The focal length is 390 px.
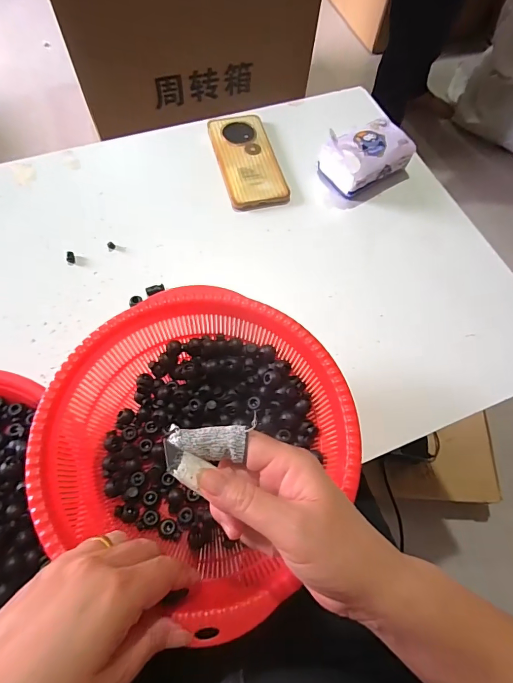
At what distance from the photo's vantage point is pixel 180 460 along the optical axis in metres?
0.218

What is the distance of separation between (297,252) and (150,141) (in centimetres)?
26.0

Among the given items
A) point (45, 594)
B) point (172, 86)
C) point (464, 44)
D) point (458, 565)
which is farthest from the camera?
point (464, 44)

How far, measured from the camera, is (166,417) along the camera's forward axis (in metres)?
0.347

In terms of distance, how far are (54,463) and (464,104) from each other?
5.119 ft

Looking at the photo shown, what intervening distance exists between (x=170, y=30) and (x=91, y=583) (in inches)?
41.91

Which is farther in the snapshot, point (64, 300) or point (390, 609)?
point (64, 300)

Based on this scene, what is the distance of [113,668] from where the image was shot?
18.8 cm

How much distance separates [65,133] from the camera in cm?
131.2

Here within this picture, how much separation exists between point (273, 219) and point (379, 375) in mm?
232

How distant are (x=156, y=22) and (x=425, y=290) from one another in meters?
0.861

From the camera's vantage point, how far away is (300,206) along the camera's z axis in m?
0.497

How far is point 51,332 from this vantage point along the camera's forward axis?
1.335ft

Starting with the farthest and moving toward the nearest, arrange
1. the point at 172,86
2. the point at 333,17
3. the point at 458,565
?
1. the point at 333,17
2. the point at 172,86
3. the point at 458,565

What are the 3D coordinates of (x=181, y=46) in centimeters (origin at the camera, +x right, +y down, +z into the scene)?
(-17.5, -68.5, 89.5)

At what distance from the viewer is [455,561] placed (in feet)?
2.513

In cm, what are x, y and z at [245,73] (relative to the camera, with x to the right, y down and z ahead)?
(-2.8, -68.4, 98.4)

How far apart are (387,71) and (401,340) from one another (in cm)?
99.0

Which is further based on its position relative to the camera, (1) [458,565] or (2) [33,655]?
(1) [458,565]

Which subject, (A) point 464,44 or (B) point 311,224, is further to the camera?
(A) point 464,44

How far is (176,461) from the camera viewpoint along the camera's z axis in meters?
0.215

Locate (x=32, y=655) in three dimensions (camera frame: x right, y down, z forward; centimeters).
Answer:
(-9.6, 13.5, 16.6)

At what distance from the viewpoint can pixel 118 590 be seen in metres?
0.191
